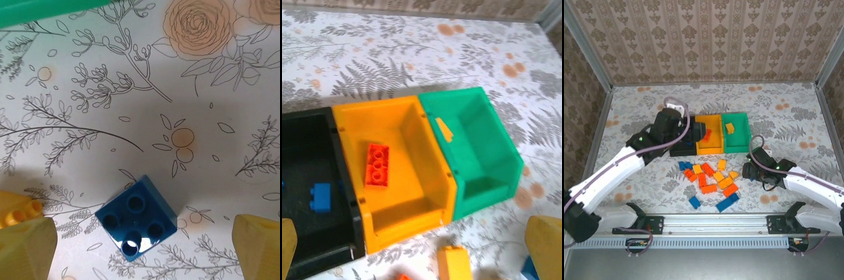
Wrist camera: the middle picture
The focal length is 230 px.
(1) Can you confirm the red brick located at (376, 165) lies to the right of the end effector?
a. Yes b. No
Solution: b
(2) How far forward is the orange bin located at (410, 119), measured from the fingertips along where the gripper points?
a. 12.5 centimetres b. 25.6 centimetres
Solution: b
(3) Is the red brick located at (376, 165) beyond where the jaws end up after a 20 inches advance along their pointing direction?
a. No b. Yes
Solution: a
